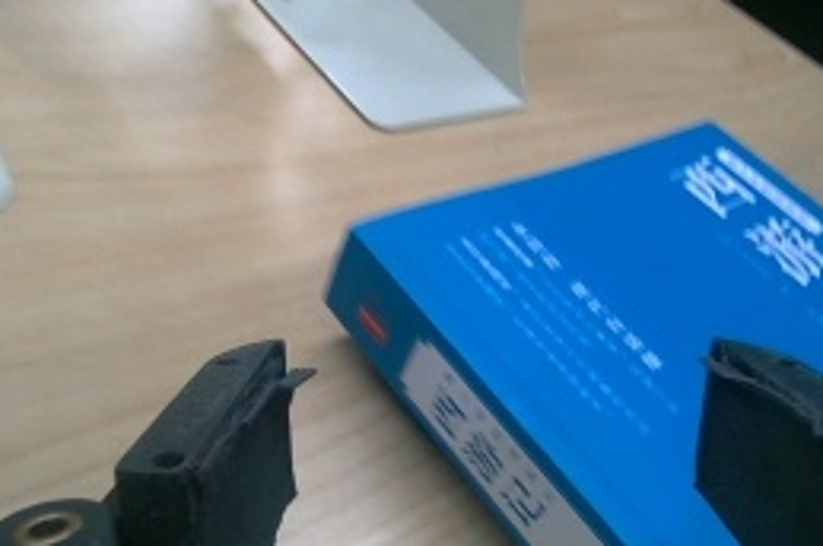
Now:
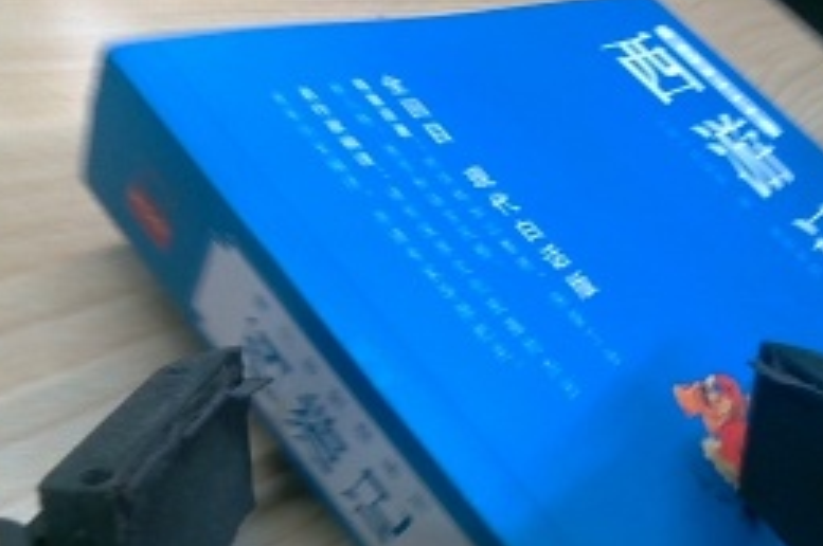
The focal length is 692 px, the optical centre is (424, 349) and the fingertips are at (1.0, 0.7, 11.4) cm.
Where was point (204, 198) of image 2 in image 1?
[413, 314]
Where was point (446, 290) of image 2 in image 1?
[561, 367]
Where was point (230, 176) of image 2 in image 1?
[427, 300]
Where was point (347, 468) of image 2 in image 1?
[503, 478]
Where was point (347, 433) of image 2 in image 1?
[504, 455]
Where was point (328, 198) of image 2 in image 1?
[486, 310]
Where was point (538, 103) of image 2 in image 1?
[623, 229]
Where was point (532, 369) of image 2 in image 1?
[618, 417]
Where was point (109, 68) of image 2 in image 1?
[351, 239]
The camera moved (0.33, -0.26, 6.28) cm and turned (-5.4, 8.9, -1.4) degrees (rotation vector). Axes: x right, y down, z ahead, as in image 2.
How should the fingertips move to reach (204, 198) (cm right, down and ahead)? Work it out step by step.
Same point in image 1: (413, 314)
Lens distortion: small
With the camera's turn undone = (413, 314) rotated by (5.4, -8.9, 1.4) degrees = (305, 245)
Disparity in x = 305 - 204 = 101 px
Pixels from centre = 305 - 424 = -119 px
Depth = (focal length · move right - pixels from centre · move ahead) / disparity = (692 · 0.33 - (-119) · 6.28) / 101 = (228.36 - (-747.32)) / 101 = 975.68 / 101 = 9.7 cm
Right of the camera = (x - centre x) · depth / focal length = (204 - 424) · 9.7 / 692 = -3.1 cm
Down from the camera = (y - centre y) · depth / focal length = (198 - 349) · 9.7 / 692 = -2.1 cm
Offset = (right, down, depth) - fingertips = (-3.1, -2.1, 9.7) - (1.0, 0.7, 11.4) = (-4.1, -2.8, -1.7) cm
Between the fingers? no
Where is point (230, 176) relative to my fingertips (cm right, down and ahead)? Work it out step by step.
Same point in image 1: (427, 300)
Lens distortion: small
With the camera's turn undone = (427, 300) rotated by (5.4, -8.9, 1.4) degrees = (320, 231)
Disparity in x = 320 - 230 = 90 px
Pixels from centre = 320 - 424 = -104 px
Depth = (focal length · move right - pixels from centre · move ahead) / disparity = (692 · 0.33 - (-104) · 6.28) / 90 = (228.36 - (-653.12)) / 90 = 881.48 / 90 = 9.8 cm
Right of the camera = (x - centre x) · depth / focal length = (230 - 424) · 9.8 / 692 = -2.7 cm
Down from the camera = (y - centre y) · depth / focal length = (176 - 349) · 9.8 / 692 = -2.5 cm
Offset = (right, down, depth) - fingertips = (-2.7, -2.5, 9.8) - (1.0, 0.7, 11.4) = (-3.7, -3.2, -1.6) cm
Between the fingers? no
